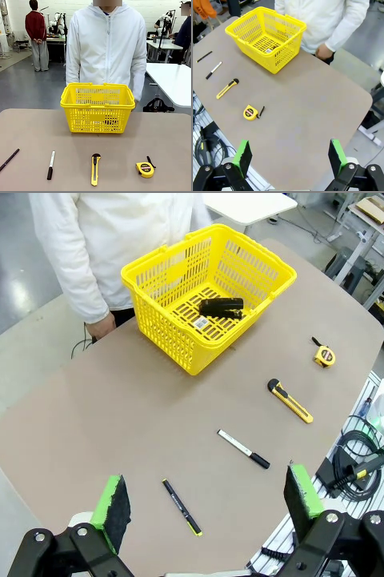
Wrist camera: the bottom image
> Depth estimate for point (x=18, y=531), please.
about 1.099 metres
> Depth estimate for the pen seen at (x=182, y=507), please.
about 0.536 metres
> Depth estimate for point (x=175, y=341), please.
about 0.581 metres
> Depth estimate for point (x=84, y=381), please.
about 0.625 metres
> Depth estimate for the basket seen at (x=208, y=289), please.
about 0.810 metres
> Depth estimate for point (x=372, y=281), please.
about 2.579 metres
